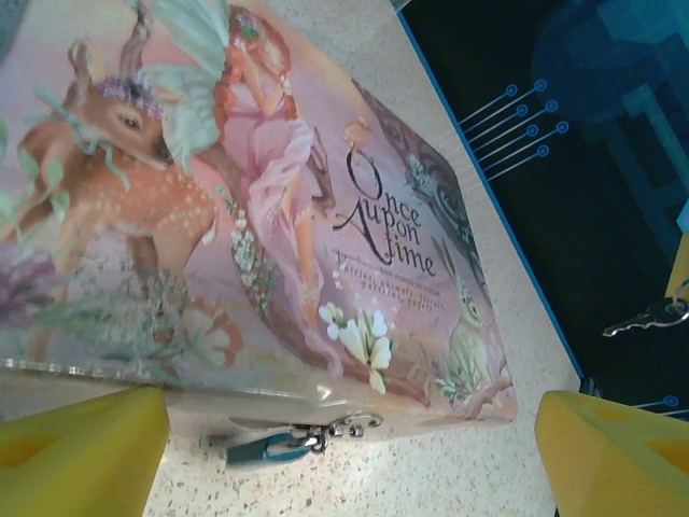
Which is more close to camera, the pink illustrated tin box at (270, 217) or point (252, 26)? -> The pink illustrated tin box at (270, 217).
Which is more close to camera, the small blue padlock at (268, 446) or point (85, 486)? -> Point (85, 486).
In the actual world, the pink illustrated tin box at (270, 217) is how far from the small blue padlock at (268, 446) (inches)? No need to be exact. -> 3 inches.
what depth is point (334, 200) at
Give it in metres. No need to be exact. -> 0.17 metres.
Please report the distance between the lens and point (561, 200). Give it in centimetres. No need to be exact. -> 66 centimetres.
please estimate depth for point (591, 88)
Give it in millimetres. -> 612 millimetres.
